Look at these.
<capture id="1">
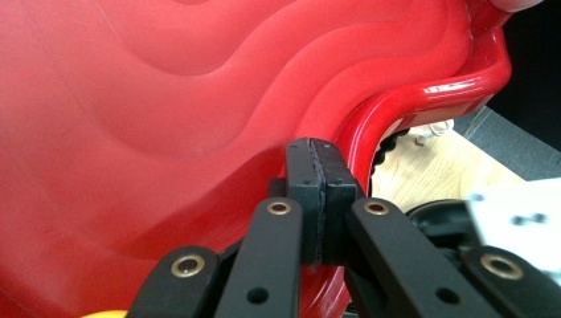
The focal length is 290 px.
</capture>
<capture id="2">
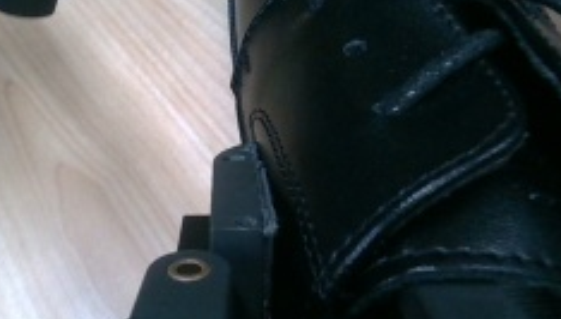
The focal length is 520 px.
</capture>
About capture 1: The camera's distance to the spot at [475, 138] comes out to 1.389 m.
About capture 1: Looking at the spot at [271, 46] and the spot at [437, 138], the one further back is the spot at [437, 138].
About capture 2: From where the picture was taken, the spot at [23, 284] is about 0.202 m away.
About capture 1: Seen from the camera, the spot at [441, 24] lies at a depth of 0.170 m.
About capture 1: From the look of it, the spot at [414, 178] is 0.493 m from the camera.
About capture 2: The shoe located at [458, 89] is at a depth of 0.085 m.
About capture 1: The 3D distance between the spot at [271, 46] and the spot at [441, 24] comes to 0.114 m.
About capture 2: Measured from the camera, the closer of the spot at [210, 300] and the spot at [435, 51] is the spot at [210, 300].
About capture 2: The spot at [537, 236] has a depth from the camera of 0.073 m.
